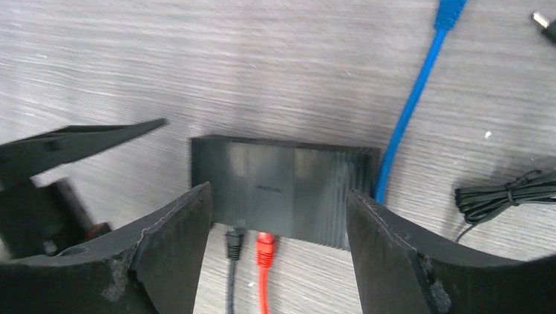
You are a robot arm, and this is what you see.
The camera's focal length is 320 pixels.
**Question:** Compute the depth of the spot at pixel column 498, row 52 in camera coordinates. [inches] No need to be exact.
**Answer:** 7 inches

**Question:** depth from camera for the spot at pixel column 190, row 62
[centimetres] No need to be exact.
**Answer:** 27 centimetres

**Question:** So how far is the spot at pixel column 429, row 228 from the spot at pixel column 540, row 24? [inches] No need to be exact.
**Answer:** 5 inches

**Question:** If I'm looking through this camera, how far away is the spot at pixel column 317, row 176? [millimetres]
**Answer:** 209 millimetres

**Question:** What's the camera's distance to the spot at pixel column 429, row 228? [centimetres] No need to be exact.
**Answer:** 21 centimetres

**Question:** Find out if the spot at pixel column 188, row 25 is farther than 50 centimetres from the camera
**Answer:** No

